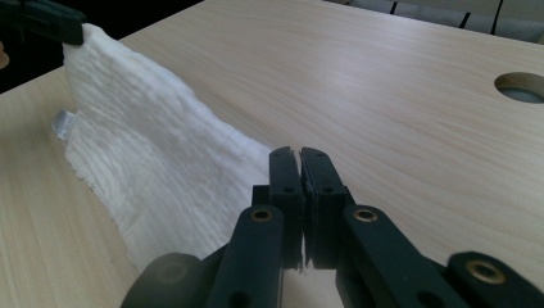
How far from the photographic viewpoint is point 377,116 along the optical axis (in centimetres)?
26.5

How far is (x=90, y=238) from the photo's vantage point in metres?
0.222

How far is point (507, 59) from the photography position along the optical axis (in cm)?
29.3

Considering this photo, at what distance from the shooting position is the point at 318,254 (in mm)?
78

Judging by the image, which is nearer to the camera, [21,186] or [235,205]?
[235,205]

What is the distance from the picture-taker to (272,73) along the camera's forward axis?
0.342 metres

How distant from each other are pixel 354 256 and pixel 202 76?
13.58 inches

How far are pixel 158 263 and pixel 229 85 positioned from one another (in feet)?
0.994

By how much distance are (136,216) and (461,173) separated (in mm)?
251

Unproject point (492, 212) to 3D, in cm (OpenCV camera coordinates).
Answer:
(14.9, 4.0, 18.7)

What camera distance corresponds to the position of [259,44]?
0.401m

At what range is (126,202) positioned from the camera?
226 millimetres

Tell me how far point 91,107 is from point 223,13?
1.130 ft

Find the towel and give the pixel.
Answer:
(148, 154)

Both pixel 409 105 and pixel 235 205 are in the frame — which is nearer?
pixel 235 205

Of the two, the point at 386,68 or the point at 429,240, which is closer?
the point at 429,240

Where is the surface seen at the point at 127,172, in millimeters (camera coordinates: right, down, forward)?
(-118, 16, 228)

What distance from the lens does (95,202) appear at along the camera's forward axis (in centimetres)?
24.7
